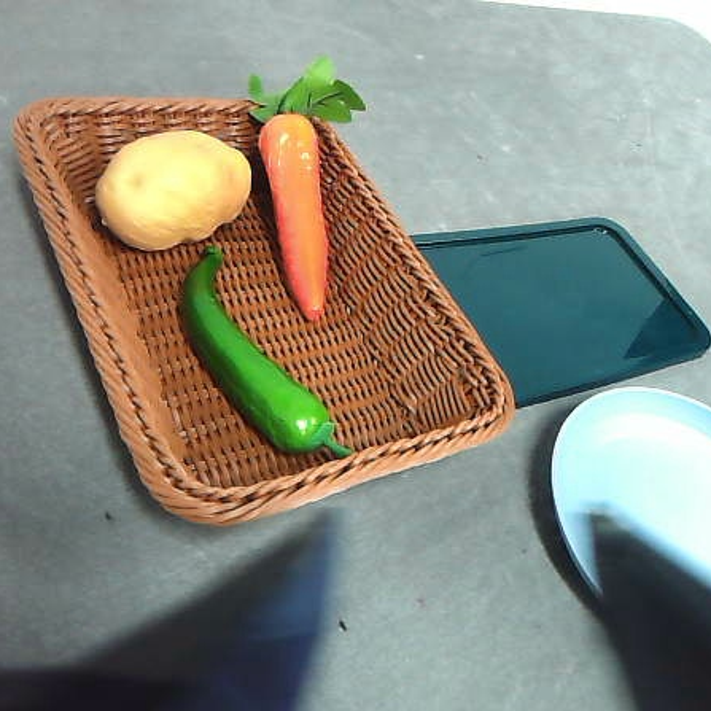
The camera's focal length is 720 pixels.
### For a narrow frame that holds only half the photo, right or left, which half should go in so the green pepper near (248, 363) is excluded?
Right.

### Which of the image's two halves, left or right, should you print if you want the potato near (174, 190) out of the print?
Right.

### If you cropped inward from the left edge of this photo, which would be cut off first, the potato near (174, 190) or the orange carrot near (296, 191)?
The potato.

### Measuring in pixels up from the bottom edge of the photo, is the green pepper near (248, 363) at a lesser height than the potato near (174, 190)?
Yes.

